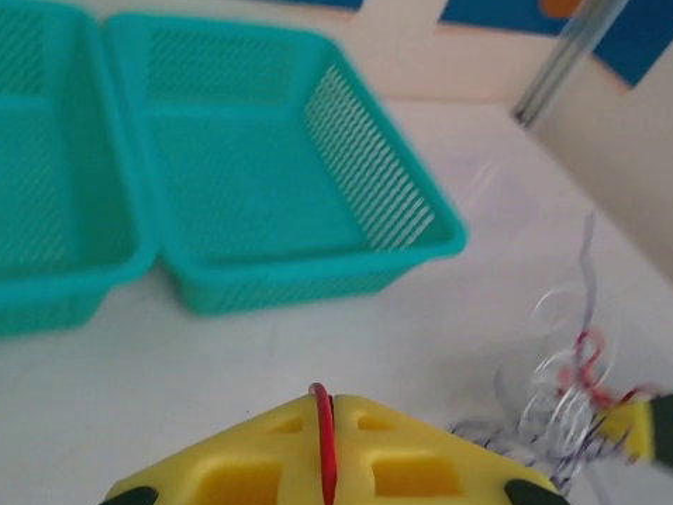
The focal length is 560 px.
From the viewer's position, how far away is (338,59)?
62.2 centimetres

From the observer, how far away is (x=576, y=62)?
0.87m

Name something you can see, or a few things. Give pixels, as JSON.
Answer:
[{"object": "red cable", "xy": [323, 452]}]

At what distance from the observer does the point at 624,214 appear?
33.14 inches

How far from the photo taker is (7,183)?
47.6cm

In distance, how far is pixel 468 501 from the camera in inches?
2.47

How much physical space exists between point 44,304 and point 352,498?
1.133ft

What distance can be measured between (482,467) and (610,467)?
51.6 cm

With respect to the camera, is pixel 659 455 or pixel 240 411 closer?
pixel 659 455

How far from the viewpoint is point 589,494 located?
47.7cm

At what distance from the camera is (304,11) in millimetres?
640

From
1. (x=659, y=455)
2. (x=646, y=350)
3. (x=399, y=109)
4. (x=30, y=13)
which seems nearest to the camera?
(x=659, y=455)

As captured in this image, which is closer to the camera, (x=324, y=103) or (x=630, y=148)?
(x=324, y=103)

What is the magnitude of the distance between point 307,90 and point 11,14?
0.32 metres

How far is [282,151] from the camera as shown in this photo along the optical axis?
63.2 centimetres

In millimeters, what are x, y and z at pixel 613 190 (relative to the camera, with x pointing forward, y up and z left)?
(853, 96, -425)

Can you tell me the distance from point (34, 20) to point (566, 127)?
0.78m

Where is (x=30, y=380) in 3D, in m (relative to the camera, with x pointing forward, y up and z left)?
(0.382, -0.089, 0.212)
